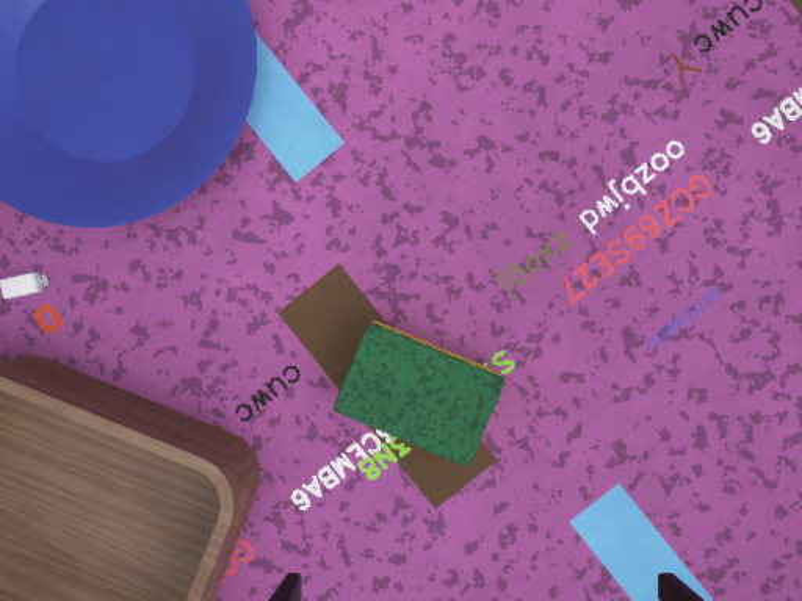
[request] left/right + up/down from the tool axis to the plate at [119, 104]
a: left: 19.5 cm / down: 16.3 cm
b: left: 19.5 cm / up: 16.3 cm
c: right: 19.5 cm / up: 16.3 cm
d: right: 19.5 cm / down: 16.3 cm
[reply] b
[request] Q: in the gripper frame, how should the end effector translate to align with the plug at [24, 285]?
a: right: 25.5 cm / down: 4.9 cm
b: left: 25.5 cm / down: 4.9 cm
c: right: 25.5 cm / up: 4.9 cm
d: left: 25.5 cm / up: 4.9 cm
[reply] d
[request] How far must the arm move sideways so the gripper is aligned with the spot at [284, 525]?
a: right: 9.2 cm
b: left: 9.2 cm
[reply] b
